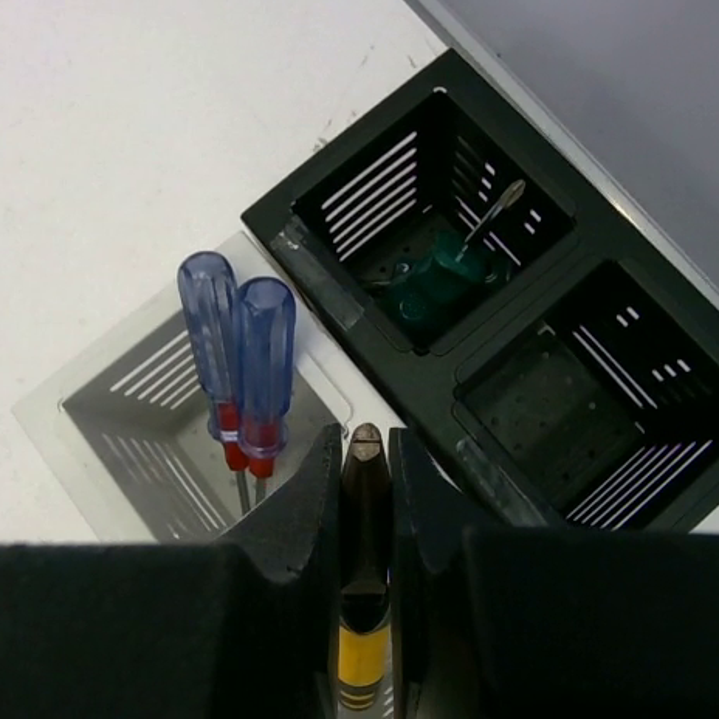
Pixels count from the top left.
Judging by the camera view, is the white slatted bin at pixel (67, 423) within 7 centimetres of the gripper's fingertips, straight-line? Yes or no?
no
If the gripper wants to line up with the black double bin at pixel (583, 258), which way should it move laterally?
right
Given the fingertips' 5.6 centimetres straight-line range, does the green-handled screwdriver at pixel (431, 279) lie out of range? Yes or no?
yes
